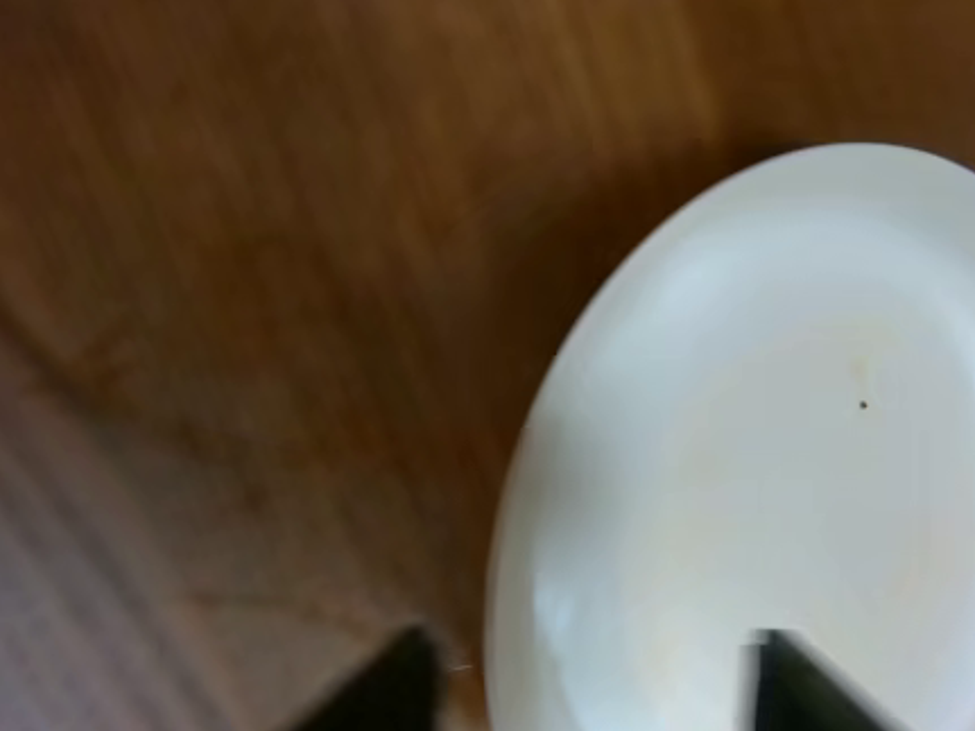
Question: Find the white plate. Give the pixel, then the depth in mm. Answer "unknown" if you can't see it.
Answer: (820, 471), 196mm

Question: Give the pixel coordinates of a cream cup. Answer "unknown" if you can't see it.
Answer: unknown

